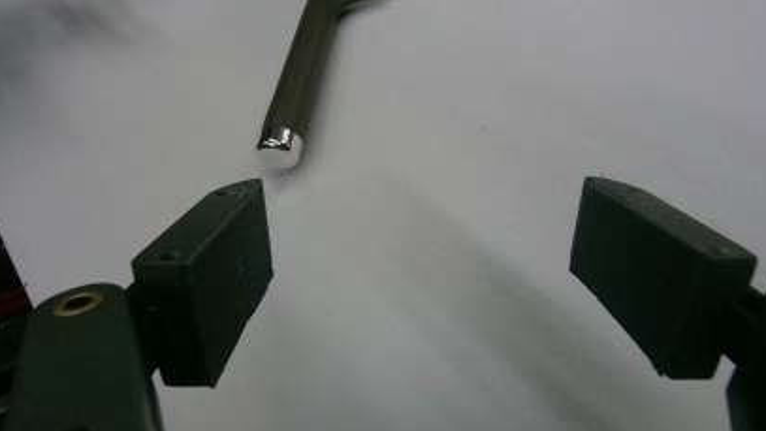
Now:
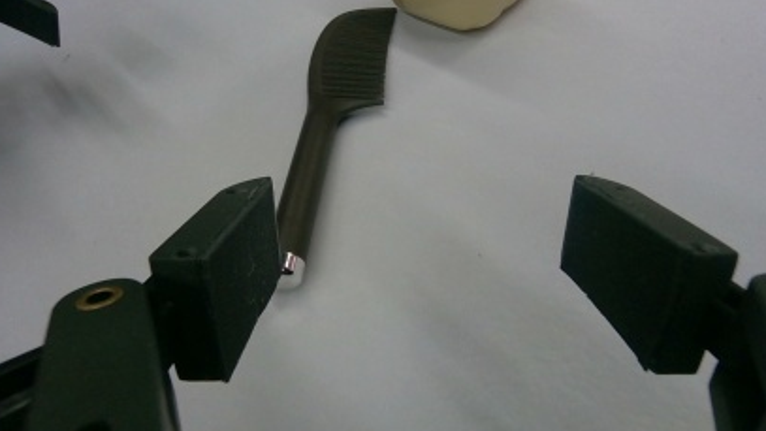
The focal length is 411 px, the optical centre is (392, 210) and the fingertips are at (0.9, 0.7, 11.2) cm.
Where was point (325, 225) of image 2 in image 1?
[325, 111]
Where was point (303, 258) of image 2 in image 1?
[302, 137]
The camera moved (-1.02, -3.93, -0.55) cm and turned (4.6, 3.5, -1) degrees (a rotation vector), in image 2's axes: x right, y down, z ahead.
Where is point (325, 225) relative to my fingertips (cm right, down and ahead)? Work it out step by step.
Same point in image 1: (325, 111)
Lens distortion: small
With the camera's turn undone = (325, 111) rotated by (-4.6, -3.5, 1) degrees = (302, 143)
Parallax in y = 143 - 225 = -82 px
Pixels from centre = 143 - 210 = -67 px
Depth = (focal length · move down - pixels from centre · move ahead) / parallax = (411 · (-3.93) - (-67) · (-0.55)) / (-82) = (-1615.23 - 36.85) / (-82) = -1652.08 / (-82) = 20.1 cm
Right of the camera = (x - centre x) · depth / focal length = (325 - 392) · 20.1 / 411 = -3.3 cm
Down from the camera = (y - centre y) · depth / focal length = (225 - 210) · 20.1 / 411 = 0.7 cm
From the fingertips = (right, down, depth) - fingertips = (-3.3, 0.7, 20.1) - (0.9, 0.7, 11.2) = (-4.2, 0.0, 8.9) cm
If I closed now, would that point be between the fingertips? no
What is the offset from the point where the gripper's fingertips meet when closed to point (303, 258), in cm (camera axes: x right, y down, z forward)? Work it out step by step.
Same point in image 1: (302, 137)
Lens distortion: small
With the camera's turn undone = (302, 137) rotated by (-4.6, -3.5, 1) degrees = (277, 168)
Parallax in y = 168 - 258 = -90 px
Pixels from centre = 168 - 210 = -42 px
Depth = (focal length · move down - pixels from centre · move ahead) / parallax = (411 · (-3.93) - (-42) · (-0.55)) / (-90) = (-1615.23 - 23.1) / (-90) = -1638.33 / (-90) = 18.2 cm
Right of the camera = (x - centre x) · depth / focal length = (303 - 392) · 18.2 / 411 = -3.9 cm
Down from the camera = (y - centre y) · depth / focal length = (258 - 210) · 18.2 / 411 = 2.1 cm
From the fingertips = (right, down, depth) - fingertips = (-3.9, 2.1, 18.2) - (0.9, 0.7, 11.2) = (-4.8, 1.4, 7.0) cm
If I closed now, would that point be between the fingertips? no
